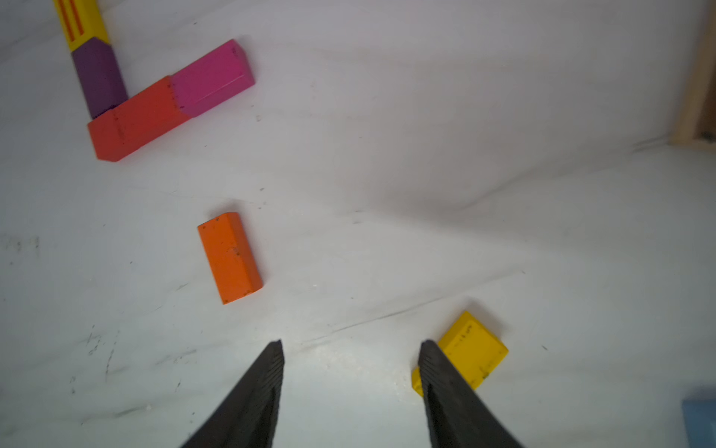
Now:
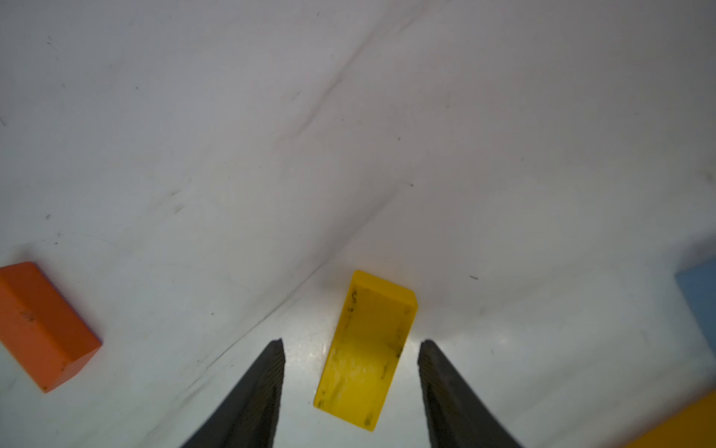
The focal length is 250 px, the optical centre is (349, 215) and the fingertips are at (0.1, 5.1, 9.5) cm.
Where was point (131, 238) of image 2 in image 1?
[313, 227]
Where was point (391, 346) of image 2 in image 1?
[481, 370]
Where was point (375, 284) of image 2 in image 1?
[479, 325]
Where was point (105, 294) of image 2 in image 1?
[279, 254]
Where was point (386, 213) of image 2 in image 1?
[500, 283]
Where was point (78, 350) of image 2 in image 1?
[255, 285]
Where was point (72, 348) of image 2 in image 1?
[254, 282]
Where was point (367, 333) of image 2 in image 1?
[468, 355]
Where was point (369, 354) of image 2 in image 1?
[464, 369]
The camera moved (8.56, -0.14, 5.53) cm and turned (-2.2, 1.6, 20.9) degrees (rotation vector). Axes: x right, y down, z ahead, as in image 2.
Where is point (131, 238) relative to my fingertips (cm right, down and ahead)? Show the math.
Same point in image 1: (313, 227)
Lens distortion: small
Corrected for the turn = (313, 227) rotated by (2.2, -1.6, -20.9) degrees = (311, 231)
Parallax in x = 311 - 131 = 180 px
Pixels from centre = 311 - 349 = -38 px
Depth = (focal length * move right - pixels from centre * move ahead) / parallax = (250 * 8.56 - (-38) * 5.53) / 180 = (2140 - (-210.14)) / 180 = 2350.14 / 180 = 13.1 cm
Right of the camera = (x - centre x) * depth / focal length = (131 - 349) * 13.1 / 250 = -11.4 cm
Down from the camera = (y - centre y) * depth / focal length = (238 - 215) * 13.1 / 250 = 1.2 cm
From the fingertips = (right, down, depth) - fingertips = (-11.4, 1.2, 13.1) - (0.1, 5.1, 9.5) = (-11.5, -3.9, 3.6) cm
Would closing now pinch that exact spot? no
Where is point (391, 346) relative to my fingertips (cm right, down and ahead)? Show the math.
Same point in image 1: (481, 370)
Lens distortion: small
Corrected for the turn = (481, 370) rotated by (2.2, -1.6, -20.9) degrees = (513, 301)
Parallax in x = 513 - 391 = 122 px
Pixels from centre = 513 - 349 = 164 px
Depth = (focal length * move right - pixels from centre * move ahead) / parallax = (250 * 8.56 - 164 * 5.53) / 122 = (2140 - 906.92) / 122 = 1233.08 / 122 = 10.1 cm
Right of the camera ≈ 1.7 cm
Down from the camera ≈ 4.9 cm
From the fingertips = (right, down, depth) - fingertips = (1.7, 4.9, 10.1) - (0.1, 5.1, 9.5) = (1.6, -0.2, 0.6) cm
Would closing now pinch that exact spot? maybe
